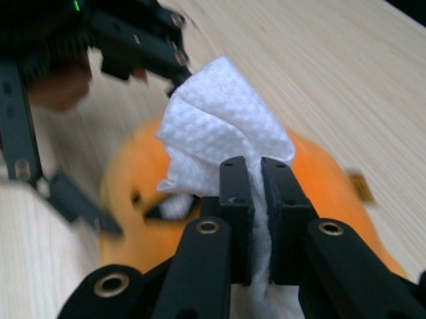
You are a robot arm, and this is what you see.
(1) With pixel (296, 306) as zero, what's the depth of pixel (383, 185), in cm? Round it. Just the number.
Solution: 16
(2) Judging from the image, how far is pixel (296, 306) from the white wipe @ (224, 125), in cm? Round it. Just the number.
Solution: 7
(3) From this vantage point, how far off is the white wipe @ (224, 125), in cm? Round it. Just the number.
Solution: 11
(4) how far away is pixel (195, 145) from the camera in this shot
Report lengths in cm. Round it. Just the number.
Solution: 11
(5) Depth estimate for pixel (65, 153), please. Report lengths in cm. Round it. Just the number.
Solution: 22
